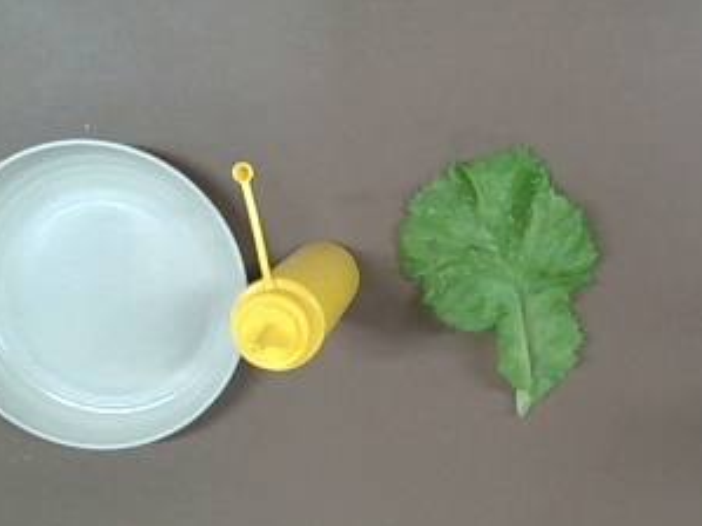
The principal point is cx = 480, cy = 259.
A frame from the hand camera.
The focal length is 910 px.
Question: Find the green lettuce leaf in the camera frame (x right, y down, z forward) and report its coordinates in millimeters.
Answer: [12, -6, 568]

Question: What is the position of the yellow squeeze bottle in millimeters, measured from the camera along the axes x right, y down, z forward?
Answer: [-95, 27, 438]

